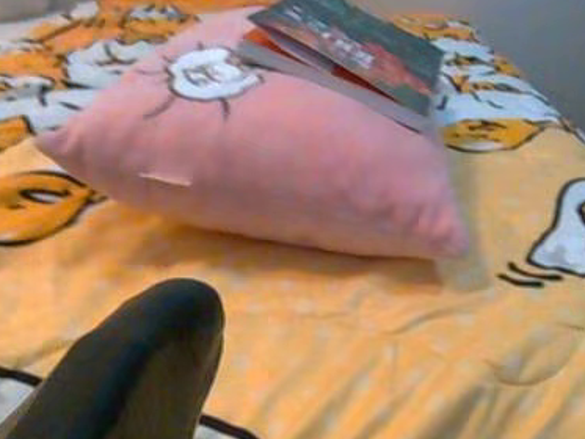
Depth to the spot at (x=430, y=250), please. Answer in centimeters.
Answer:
39.8
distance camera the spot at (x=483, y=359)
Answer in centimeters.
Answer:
35.6
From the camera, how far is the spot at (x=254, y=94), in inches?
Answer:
16.5
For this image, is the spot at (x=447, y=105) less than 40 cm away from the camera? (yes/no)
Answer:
no
